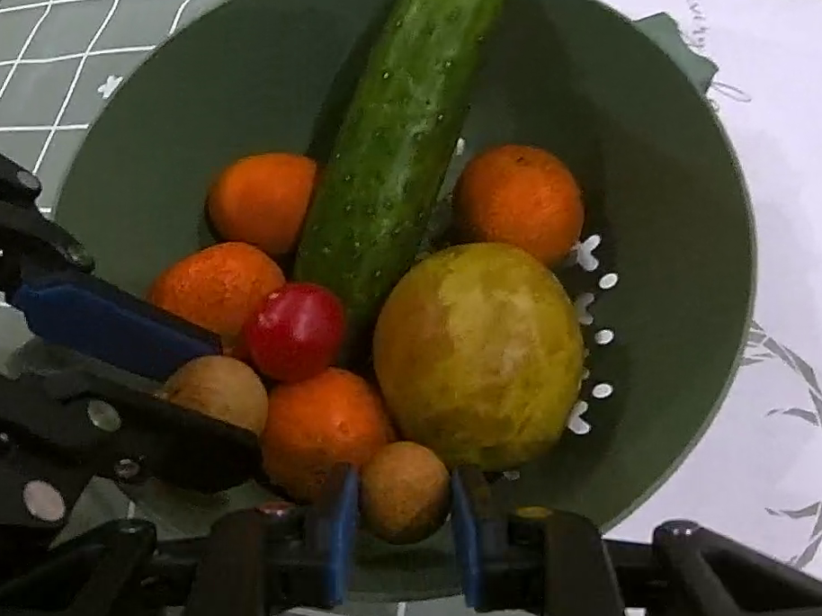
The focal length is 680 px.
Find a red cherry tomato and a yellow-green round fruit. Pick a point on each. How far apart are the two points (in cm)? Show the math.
Red cherry tomato: pixel (296, 332), depth ≈ 18.6 cm
Yellow-green round fruit: pixel (478, 354), depth ≈ 17.2 cm
Difference across the image ≈ 4.9 cm
Depth difference = 18.6 - 17.2 = 1.4 cm
Straight-line distance = √(difference across the image² + depth difference²) = √(4.9² + 1.4²) = 5.1 cm
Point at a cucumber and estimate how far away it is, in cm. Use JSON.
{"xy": [408, 120], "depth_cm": 19.3}
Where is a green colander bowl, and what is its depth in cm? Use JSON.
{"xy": [669, 183], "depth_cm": 19.4}
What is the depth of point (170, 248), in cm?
21.9
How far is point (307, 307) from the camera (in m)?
0.188
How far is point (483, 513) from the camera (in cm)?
11.4
